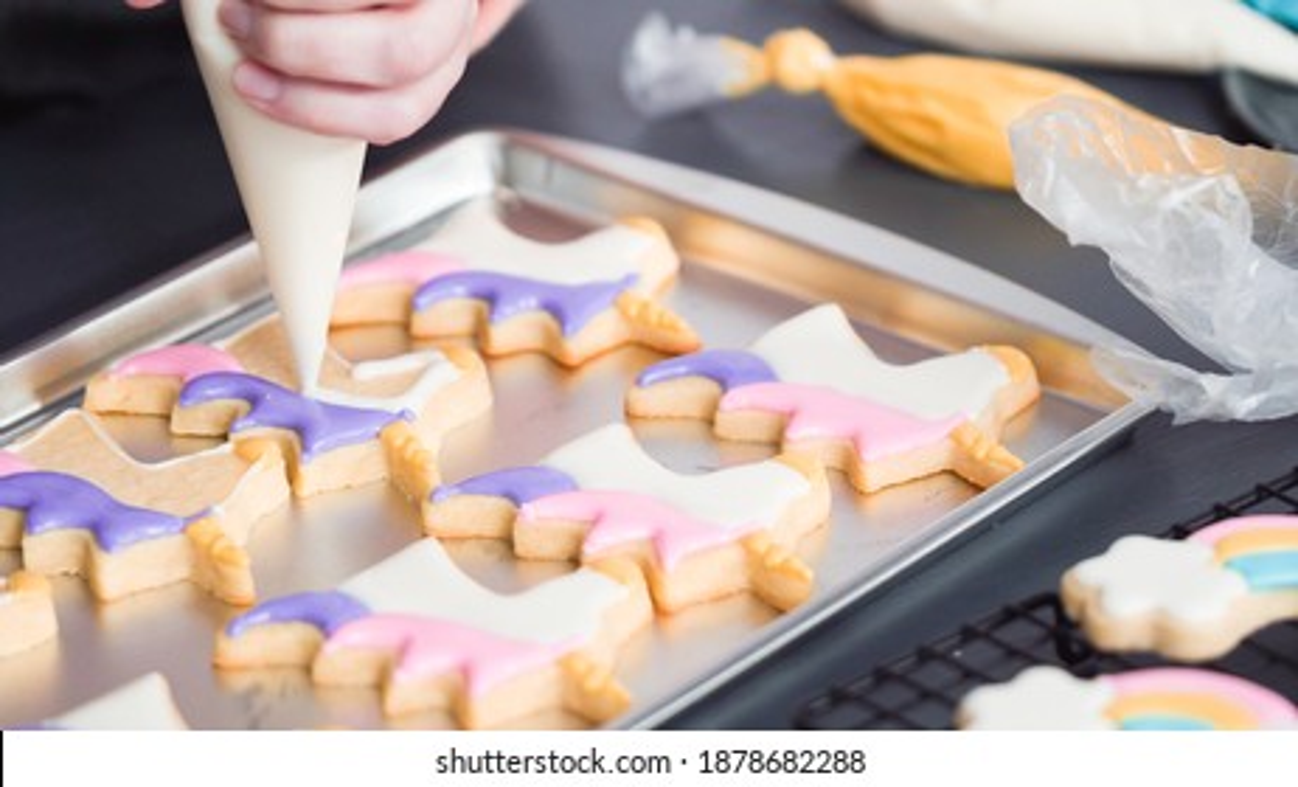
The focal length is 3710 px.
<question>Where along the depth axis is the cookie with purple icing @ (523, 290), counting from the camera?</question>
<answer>About 0.988 m.</answer>
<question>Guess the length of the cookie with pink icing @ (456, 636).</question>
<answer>About 0.094 m.</answer>
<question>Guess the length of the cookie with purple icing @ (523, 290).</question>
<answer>About 0.095 m.</answer>
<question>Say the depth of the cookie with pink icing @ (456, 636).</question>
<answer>About 0.847 m.</answer>
